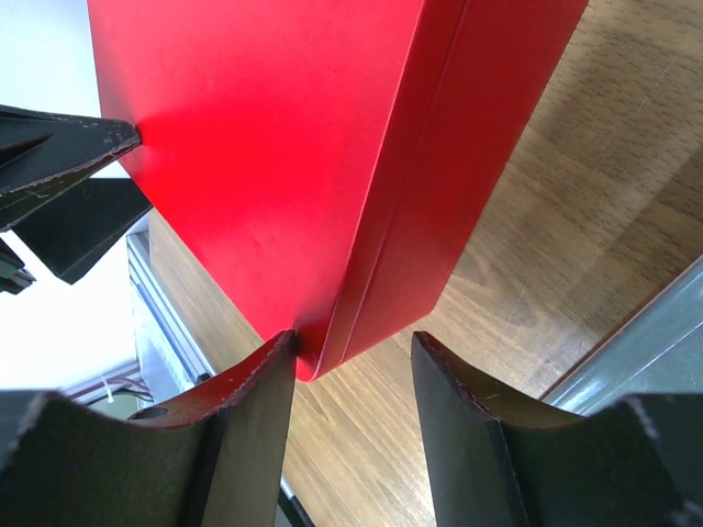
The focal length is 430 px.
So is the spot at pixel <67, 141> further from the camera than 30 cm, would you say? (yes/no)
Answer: No
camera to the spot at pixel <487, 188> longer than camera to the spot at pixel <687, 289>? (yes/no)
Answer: Yes
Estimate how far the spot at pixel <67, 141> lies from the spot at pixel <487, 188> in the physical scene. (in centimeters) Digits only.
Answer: 17.9
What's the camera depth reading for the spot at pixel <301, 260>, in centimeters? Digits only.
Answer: 12.4
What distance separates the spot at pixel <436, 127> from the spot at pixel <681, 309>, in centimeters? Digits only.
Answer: 7.2
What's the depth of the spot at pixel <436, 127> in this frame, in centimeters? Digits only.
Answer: 9.7
